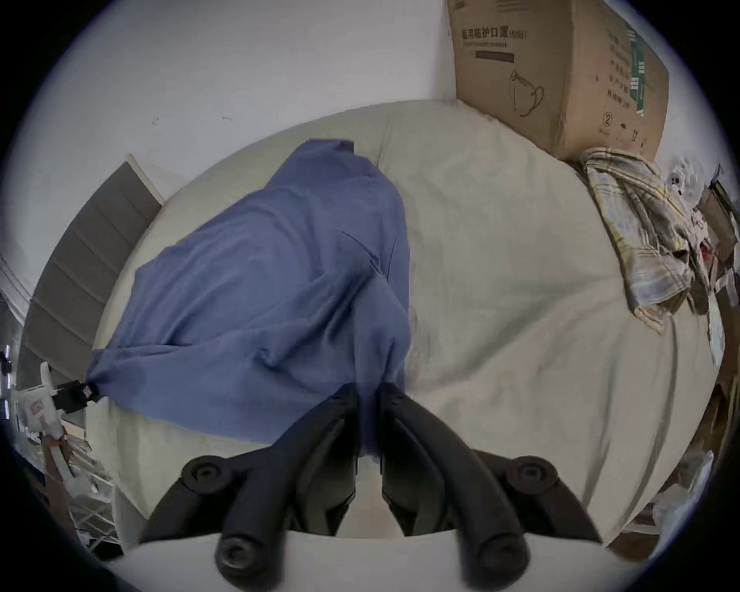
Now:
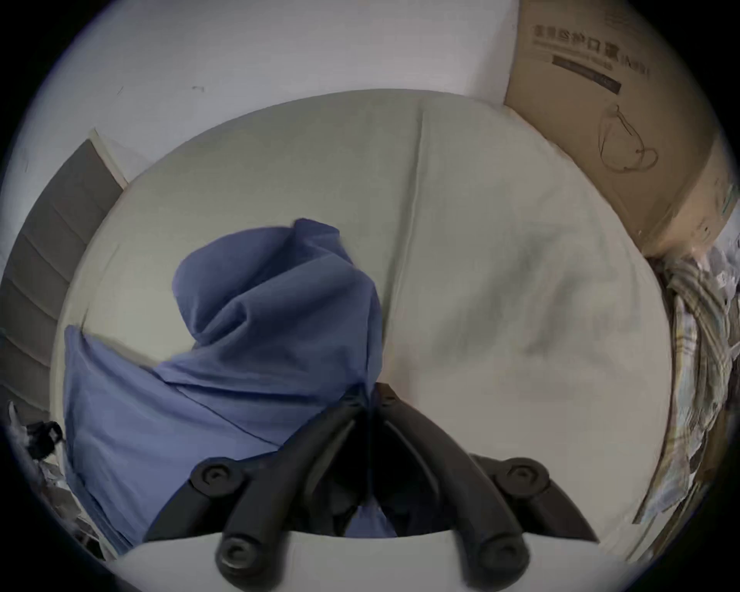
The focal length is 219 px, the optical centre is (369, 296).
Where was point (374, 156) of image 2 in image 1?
[361, 142]
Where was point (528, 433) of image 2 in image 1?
[443, 203]
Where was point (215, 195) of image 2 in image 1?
[273, 172]
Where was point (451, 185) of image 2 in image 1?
[401, 144]
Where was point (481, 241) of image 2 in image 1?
[413, 158]
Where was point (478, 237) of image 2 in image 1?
[412, 157]
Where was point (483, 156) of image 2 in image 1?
[424, 130]
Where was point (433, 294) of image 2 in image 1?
[389, 174]
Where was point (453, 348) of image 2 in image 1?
[398, 184]
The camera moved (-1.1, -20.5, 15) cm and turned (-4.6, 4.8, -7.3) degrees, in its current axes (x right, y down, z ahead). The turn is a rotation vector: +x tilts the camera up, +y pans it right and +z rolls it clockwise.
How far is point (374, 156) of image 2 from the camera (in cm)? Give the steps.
Match in image 1: (361, 142)
Lens distortion: too large to triangulate
Depth ≈ 22.1 cm
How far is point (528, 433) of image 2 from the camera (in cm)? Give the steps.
Match in image 1: (443, 203)
Lens distortion: too large to triangulate
Depth ≈ 9.2 cm
